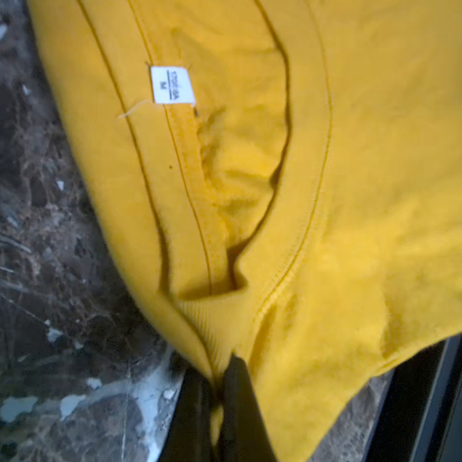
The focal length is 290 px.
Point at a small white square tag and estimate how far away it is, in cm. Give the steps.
Location: (170, 78)
Edge pixels: (152, 85), (191, 85)
Size in the image = 191 - 152 = 39 px
True size ≈ 1.5 cm
Depth = focal length * true size / size in the image = 290 * 1.5 / 39 = 11.2 cm
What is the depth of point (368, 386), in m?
0.148
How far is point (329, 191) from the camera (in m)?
0.127
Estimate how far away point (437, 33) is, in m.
0.150
